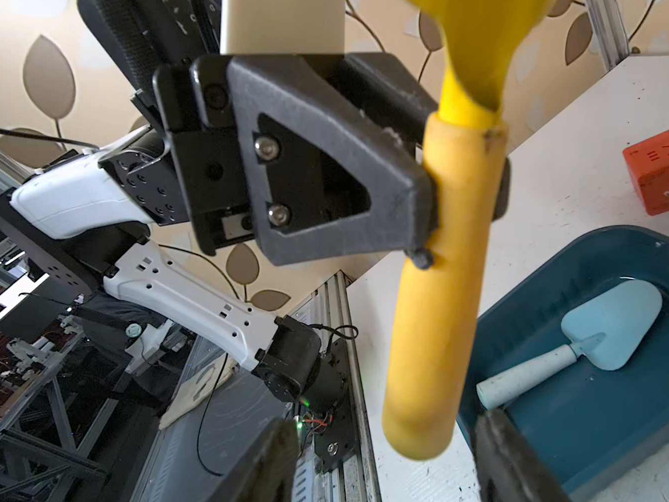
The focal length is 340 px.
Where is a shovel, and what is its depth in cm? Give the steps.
Position in the image: (605, 328)
Edges: (480, 401), (661, 303)
Size in pixels = sqrt((661 - 480)**2 + (401 - 303)**2) = 206 px
Physical size ~ 18.9 cm
Distance from the camera = focal length * physical size / size in pixels = 340 * 18.9 / 206 = 31.2 cm
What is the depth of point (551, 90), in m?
0.703
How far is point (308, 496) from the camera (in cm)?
42.4
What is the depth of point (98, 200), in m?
0.271
